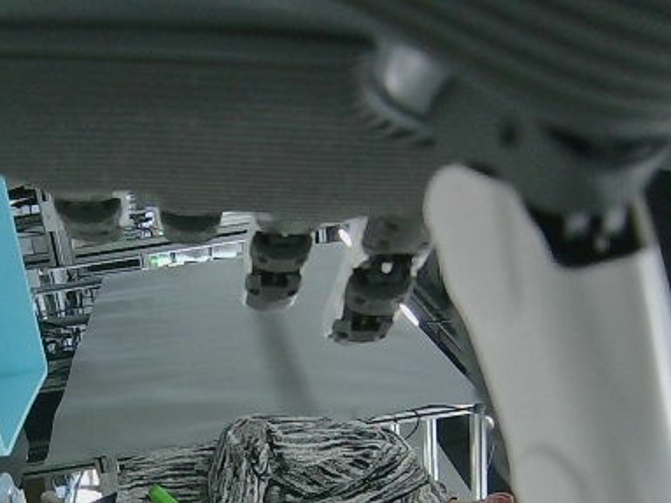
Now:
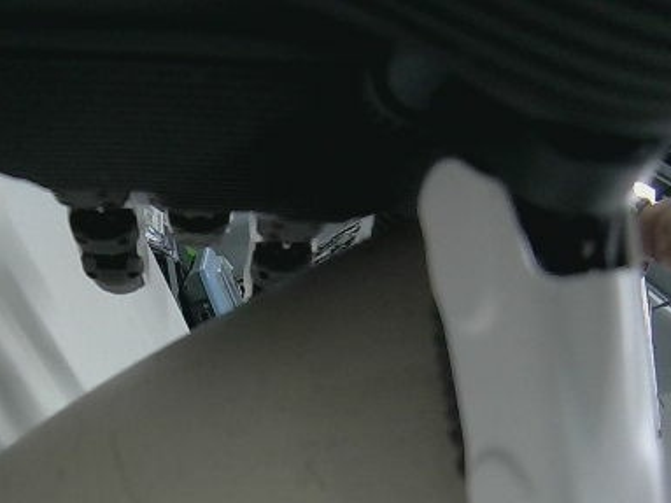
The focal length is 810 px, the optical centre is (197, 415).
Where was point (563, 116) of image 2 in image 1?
on the gripper
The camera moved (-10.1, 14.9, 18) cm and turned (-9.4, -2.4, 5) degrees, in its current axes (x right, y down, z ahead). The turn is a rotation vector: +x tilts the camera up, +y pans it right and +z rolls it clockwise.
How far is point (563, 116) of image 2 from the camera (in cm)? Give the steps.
In image 1: it moves with the camera, so can't triangulate
Depth ≈ 7.4 cm
